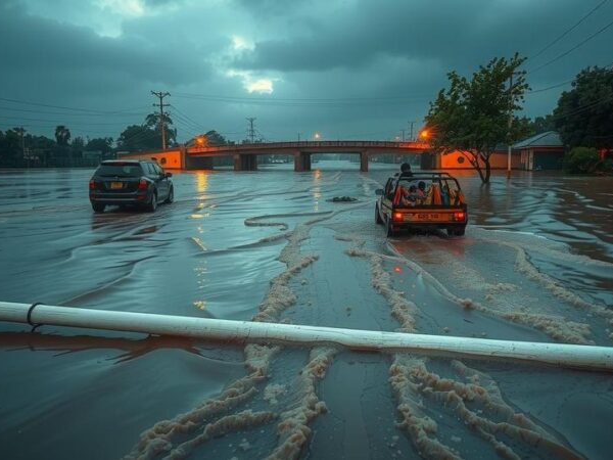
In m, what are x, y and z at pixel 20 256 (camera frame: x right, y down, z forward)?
(-5.07, 0.46, 8.82)

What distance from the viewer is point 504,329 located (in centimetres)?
483

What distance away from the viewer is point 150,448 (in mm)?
2946

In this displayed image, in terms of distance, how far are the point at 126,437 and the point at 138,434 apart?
0.07 meters

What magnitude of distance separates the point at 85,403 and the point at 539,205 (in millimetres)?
16998

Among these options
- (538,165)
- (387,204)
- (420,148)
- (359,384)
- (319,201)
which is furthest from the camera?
(420,148)

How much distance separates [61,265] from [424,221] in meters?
6.80

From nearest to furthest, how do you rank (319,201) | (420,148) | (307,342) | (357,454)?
(357,454), (307,342), (319,201), (420,148)

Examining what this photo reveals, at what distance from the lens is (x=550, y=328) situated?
473 cm

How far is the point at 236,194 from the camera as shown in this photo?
24.6 metres

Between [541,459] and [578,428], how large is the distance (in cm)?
49

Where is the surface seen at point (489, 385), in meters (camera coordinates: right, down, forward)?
(1.37, 1.17, 3.63)

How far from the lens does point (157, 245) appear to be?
9775 millimetres

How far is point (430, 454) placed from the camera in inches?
112

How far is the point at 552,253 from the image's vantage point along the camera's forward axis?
8.62 meters

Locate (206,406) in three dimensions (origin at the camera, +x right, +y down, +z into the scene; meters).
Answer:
(-0.69, 1.22, 3.40)

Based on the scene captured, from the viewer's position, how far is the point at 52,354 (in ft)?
14.5

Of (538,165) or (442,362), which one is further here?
(538,165)

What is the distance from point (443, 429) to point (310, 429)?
859mm

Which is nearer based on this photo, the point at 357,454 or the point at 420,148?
the point at 357,454

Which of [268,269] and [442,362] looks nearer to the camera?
[442,362]

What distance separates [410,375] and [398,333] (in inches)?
22.0

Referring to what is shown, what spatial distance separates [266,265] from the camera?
26.0 ft
